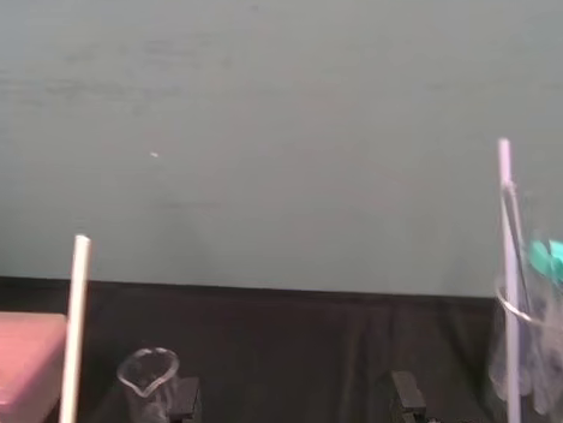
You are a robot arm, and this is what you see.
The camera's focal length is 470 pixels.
Prompt: What's the camera's distance to pixel 137,299?
Response: Roughly 47.9 cm

Prompt: What's the camera's distance to pixel 353,264?
Response: Roughly 78.3 cm

Prompt: What's the camera's distance to pixel 63,148?
Response: Roughly 76.1 cm

Prompt: What's the camera's distance to pixel 535,377?
Response: Roughly 30.8 cm

Prompt: What's the camera's distance to pixel 448,51?
Response: Roughly 63.8 cm

Prompt: What's the camera's distance to pixel 250,67?
Response: Roughly 67.7 cm

Prompt: What's the z-distance of pixel 155,165 from the camera?
Response: Roughly 75.5 cm

